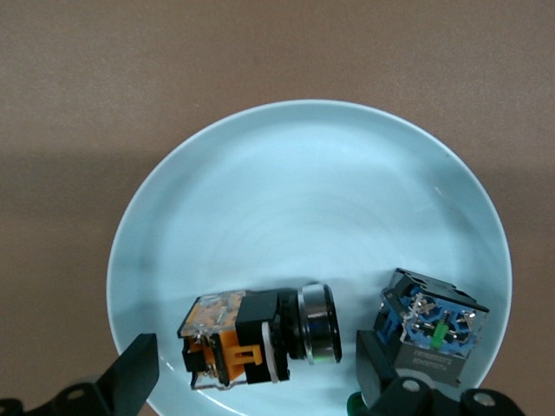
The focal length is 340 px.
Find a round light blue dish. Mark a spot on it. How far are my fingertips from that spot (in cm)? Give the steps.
Where the fingertips would meet: pixel (259, 338), depth: about 16.4 cm
Round light blue dish: pixel (336, 194), depth: about 16.0 cm
Ahead = object depth - fingertip depth = 16.0 - 16.4 = -0.4 cm
Right of the fingertips: about 3.7 cm
Down from the fingertips: about -7.0 cm
Straight-line distance = sqrt(ahead^2 + right^2 + down^2) = sqrt((-0.4)^2 + 3.7^2 + (-7.0)^2) = 7.9 cm
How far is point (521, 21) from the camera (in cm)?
14.6
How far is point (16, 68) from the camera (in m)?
0.150
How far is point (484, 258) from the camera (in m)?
0.157
